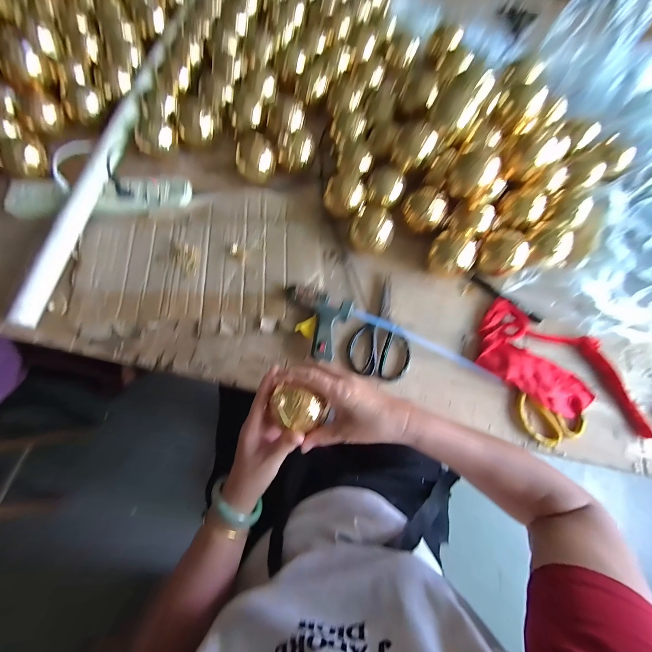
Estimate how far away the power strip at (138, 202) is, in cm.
50.8
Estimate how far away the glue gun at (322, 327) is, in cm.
44.4
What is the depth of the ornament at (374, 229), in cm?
48.2
